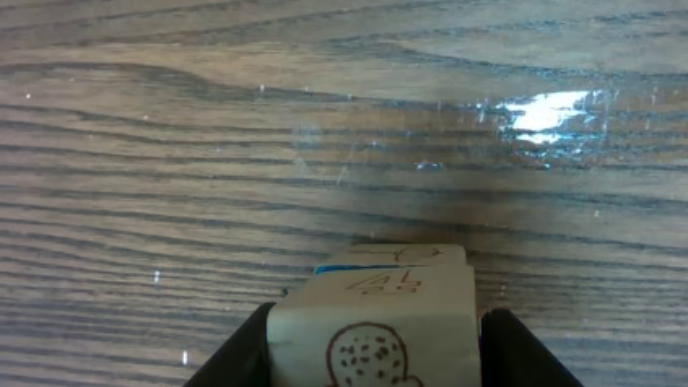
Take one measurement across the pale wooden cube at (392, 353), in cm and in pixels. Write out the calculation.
Real span ≈ 3.0 cm
Edge pixels: (270, 360), (477, 349)
Span in pixels = sqrt((477 - 270)^2 + (360 - 349)^2) = 207 px
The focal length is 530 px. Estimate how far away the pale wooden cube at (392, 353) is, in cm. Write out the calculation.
Distance = focal length * real span / span in pixels = 530 * 3.0 / 207 = 7.7 cm
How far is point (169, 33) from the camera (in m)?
0.15
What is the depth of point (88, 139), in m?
0.15
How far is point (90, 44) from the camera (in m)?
0.15
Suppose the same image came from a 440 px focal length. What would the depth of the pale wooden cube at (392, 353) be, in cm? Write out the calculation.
Distance = focal length * real span / span in pixels = 440 * 3.0 / 207 = 6.4 cm
